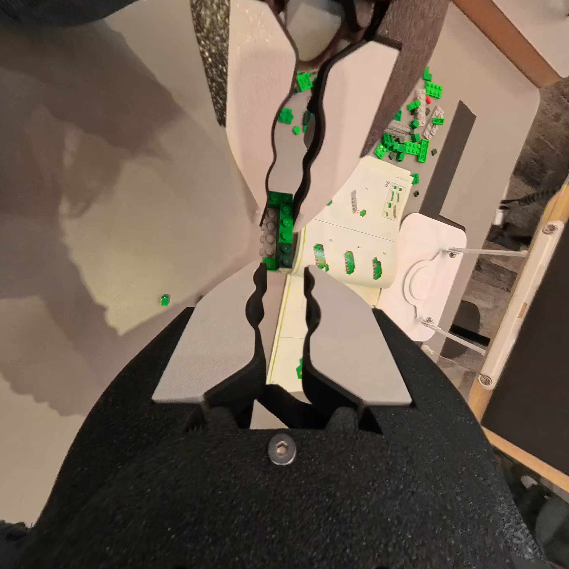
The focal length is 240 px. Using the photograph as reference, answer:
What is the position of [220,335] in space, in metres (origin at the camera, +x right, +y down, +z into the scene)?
(-0.022, 0.017, 0.081)

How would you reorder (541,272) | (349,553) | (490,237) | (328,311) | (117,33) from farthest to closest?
(490,237) → (541,272) → (117,33) → (328,311) → (349,553)

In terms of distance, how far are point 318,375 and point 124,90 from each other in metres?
0.340

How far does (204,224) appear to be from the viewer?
0.994 ft

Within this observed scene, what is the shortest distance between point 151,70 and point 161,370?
12.89 inches

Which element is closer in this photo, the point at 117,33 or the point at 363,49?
the point at 363,49

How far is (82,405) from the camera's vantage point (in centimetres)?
30.2

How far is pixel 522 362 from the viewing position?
0.281 metres

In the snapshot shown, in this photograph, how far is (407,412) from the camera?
6.0 cm

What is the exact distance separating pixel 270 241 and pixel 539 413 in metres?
0.361

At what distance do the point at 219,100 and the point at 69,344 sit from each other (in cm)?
32.7

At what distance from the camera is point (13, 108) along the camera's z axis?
225 millimetres

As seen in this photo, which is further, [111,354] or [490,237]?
[490,237]

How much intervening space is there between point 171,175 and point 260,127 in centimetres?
21.8

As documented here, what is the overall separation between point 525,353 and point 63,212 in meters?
0.542

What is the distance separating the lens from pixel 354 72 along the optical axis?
0.322 ft

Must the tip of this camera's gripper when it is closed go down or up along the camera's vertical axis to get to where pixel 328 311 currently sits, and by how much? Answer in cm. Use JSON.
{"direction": "down", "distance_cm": 2.0}

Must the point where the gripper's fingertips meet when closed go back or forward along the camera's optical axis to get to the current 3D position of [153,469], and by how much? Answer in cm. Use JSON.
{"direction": "back", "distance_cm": 9.7}

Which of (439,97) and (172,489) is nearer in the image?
(172,489)

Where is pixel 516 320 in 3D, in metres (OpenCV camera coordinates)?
(0.275, 0.042, 0.283)

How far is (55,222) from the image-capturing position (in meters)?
0.254

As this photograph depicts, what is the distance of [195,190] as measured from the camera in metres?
0.291

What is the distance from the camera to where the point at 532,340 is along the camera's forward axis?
0.909ft

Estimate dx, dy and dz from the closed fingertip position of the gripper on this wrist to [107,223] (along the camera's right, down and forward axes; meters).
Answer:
(-0.200, -0.059, 0.126)

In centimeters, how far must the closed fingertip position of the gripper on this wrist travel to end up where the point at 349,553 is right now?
11.8

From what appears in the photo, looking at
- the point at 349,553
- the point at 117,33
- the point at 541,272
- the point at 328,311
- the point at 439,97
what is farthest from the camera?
the point at 439,97

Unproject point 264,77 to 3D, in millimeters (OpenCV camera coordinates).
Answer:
(-8, -84, 97)
